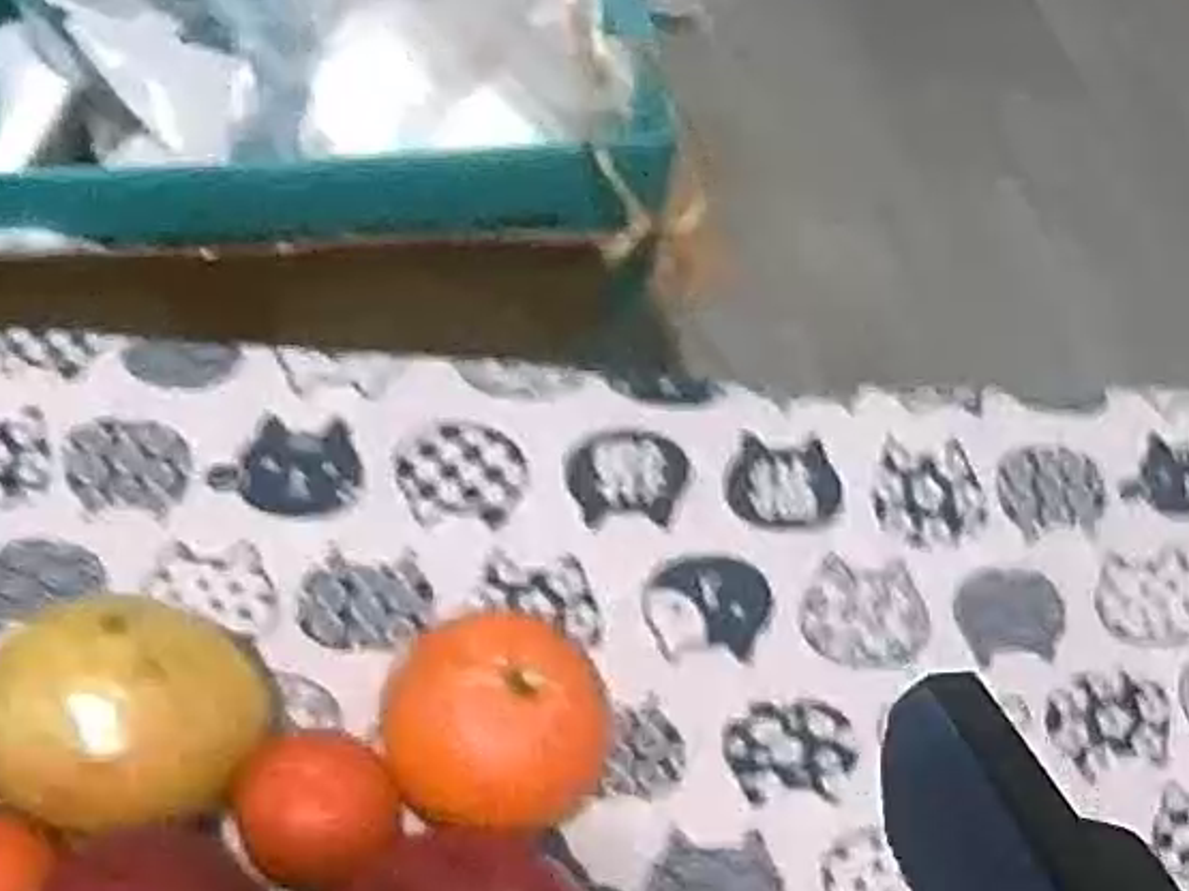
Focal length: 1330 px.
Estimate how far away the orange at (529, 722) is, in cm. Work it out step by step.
Actual span ≈ 5.8 cm
Edge pixels: (385, 714), (609, 727)
Span in pixels = √((609 − 385)² + (727 − 714)²) = 224 px
Distance from the camera = focal length × actual span / span in pixels = 1330 × 5.8 / 224 = 34.4 cm
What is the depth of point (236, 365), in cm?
43.3
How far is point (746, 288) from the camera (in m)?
1.023
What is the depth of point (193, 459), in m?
0.416
